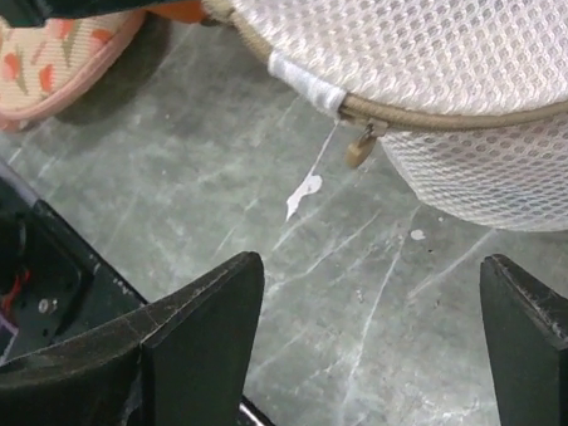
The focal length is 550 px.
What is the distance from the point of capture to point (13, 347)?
0.482m

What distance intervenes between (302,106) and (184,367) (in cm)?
27.1

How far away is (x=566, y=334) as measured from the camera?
80 mm

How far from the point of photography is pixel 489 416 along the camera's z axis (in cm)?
24.2

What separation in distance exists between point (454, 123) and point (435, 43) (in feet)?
0.083

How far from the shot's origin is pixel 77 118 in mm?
512

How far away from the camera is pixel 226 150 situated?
1.271ft

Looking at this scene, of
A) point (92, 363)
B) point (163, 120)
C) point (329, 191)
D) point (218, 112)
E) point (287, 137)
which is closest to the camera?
point (92, 363)

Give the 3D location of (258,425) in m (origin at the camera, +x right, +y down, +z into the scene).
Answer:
(-0.013, 0.121, 0.323)

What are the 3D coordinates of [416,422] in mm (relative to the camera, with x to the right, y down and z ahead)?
(65, 104, 264)

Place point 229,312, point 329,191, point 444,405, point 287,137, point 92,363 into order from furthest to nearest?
point 287,137 → point 329,191 → point 444,405 → point 229,312 → point 92,363

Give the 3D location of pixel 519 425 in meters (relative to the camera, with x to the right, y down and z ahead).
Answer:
(0.045, 0.041, 0.100)

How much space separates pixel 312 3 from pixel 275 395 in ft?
0.765

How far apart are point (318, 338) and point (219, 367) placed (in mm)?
198

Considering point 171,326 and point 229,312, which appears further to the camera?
point 229,312

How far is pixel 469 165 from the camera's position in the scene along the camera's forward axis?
18.5cm

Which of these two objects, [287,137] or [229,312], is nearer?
[229,312]

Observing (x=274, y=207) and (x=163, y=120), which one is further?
(x=163, y=120)

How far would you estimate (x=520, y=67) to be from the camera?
151mm

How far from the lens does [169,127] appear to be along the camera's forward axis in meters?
0.431

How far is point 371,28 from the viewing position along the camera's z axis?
0.155 metres

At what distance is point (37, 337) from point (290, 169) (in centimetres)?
25.3

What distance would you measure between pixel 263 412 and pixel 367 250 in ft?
0.370
